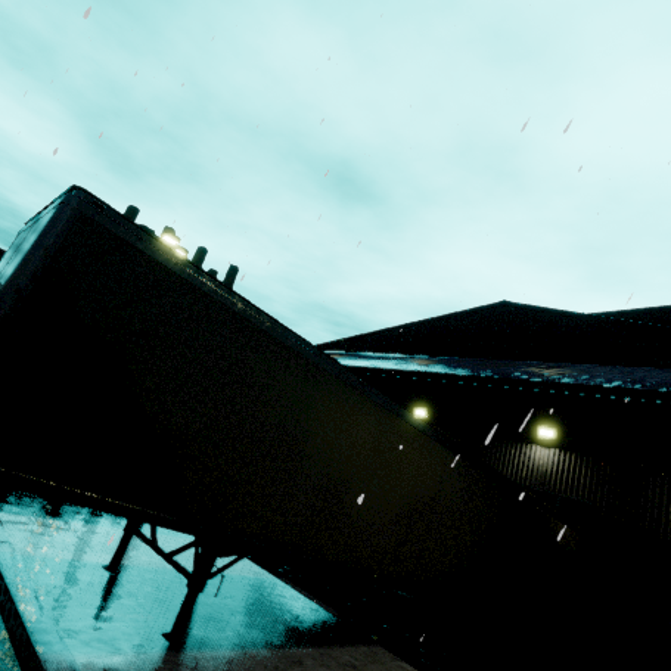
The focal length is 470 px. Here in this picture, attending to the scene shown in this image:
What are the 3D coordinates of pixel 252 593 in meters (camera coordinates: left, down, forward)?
(1.47, 4.58, 8.49)

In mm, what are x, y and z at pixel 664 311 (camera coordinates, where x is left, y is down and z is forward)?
(-10502, -739, 15281)

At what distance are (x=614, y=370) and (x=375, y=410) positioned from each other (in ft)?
29.0

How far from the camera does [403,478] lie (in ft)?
27.7

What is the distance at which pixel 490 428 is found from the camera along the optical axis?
678 inches

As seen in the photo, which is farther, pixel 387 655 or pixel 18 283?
pixel 387 655

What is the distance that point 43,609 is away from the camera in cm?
541

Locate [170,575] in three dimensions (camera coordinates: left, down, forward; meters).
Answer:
(2.78, 4.05, 8.01)

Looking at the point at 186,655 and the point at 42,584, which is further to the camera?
the point at 42,584

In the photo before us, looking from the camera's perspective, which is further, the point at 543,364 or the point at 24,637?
the point at 543,364

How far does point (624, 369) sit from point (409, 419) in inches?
346

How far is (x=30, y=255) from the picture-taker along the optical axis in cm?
451

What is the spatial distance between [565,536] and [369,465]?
28.7 ft

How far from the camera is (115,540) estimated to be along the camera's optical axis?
8.98 m

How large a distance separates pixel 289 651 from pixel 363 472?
8.58 feet

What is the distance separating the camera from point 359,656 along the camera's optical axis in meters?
7.16

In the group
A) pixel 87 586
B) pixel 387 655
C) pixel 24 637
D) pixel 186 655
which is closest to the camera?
pixel 24 637

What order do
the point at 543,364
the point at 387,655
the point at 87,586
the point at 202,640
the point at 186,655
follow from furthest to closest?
the point at 543,364 → the point at 387,655 → the point at 87,586 → the point at 202,640 → the point at 186,655

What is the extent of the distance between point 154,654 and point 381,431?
4.33 metres

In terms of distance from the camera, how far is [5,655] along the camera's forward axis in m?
4.74

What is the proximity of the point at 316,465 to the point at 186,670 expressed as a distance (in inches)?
112

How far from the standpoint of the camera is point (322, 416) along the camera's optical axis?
7090 mm

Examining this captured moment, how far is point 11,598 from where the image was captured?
18.0ft
